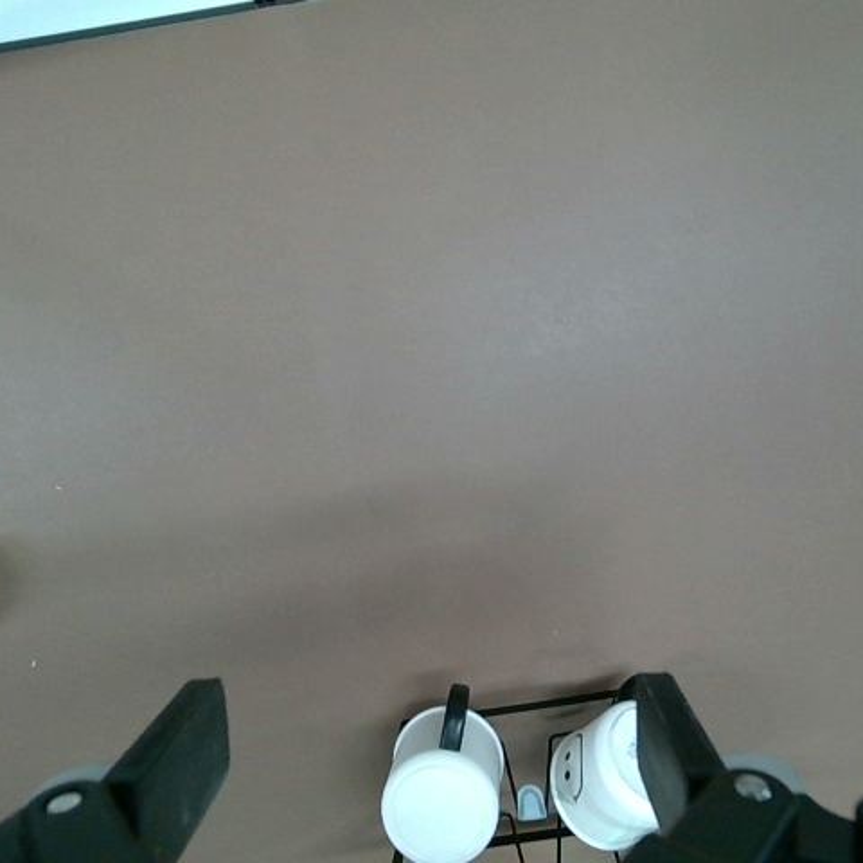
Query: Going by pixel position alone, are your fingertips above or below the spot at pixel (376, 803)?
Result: above
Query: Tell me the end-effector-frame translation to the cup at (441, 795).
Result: 1.4 centimeters left, then 24.9 centimeters down, then 32.5 centimeters forward
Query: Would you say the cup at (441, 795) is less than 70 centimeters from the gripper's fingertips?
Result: yes
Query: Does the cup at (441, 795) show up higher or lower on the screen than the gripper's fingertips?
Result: lower
